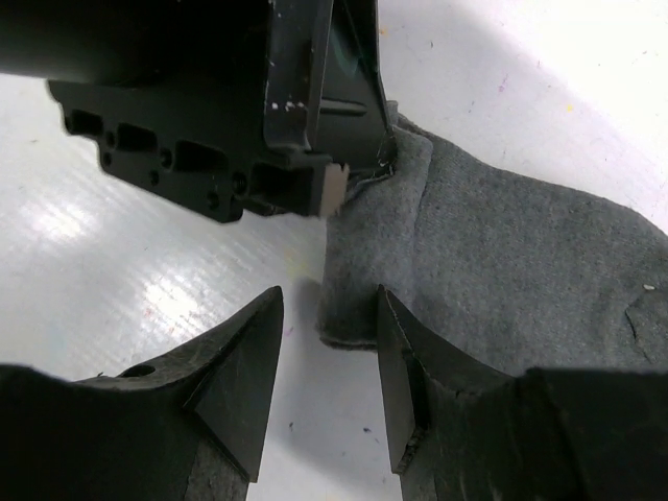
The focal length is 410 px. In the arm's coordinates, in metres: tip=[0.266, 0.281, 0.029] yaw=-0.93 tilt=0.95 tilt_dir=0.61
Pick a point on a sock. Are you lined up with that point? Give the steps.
Sock: pixel (501, 260)
Going straight down, the gripper lands at: (327, 298)
Error right in the image: about 0.074 m
Error up in the image: about 0.015 m
Image right, in the arm's axes = (cos(yaw), sin(yaw)) = (cos(-0.93), sin(-0.93)) = (0.598, -0.802)
Image up, in the arm's axes = (-sin(yaw), cos(yaw)) = (0.802, 0.598)
Move = error right * image right + error up * image up = 0.074 * (0.598, -0.802) + 0.015 * (0.802, 0.598) = (0.056, -0.050) m
Goal = tip + move = (0.266, 0.281) + (0.056, -0.050) = (0.322, 0.231) m
Distance to move = sqrt(0.056^2 + (-0.050)^2) = 0.075 m
Lined up (within 0.02 m)? 0.075 >= 0.02, so no
